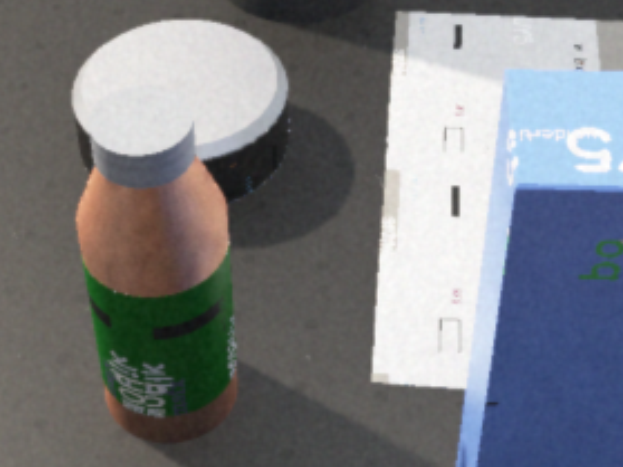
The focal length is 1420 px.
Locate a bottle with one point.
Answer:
[157, 269]

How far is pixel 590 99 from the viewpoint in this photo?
0.333 m

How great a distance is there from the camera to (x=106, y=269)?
16.52 inches

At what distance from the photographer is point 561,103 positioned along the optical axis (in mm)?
332

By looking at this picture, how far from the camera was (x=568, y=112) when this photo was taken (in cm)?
33.0

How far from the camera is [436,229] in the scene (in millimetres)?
545

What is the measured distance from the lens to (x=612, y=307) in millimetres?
341

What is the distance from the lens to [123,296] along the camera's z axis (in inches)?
16.72
